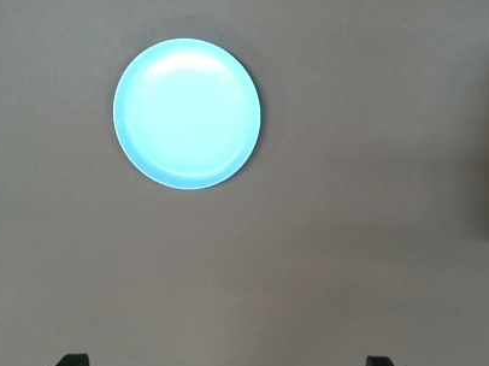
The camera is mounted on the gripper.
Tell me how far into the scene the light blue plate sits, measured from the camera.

58.8 cm

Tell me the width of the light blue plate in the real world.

18.3 cm

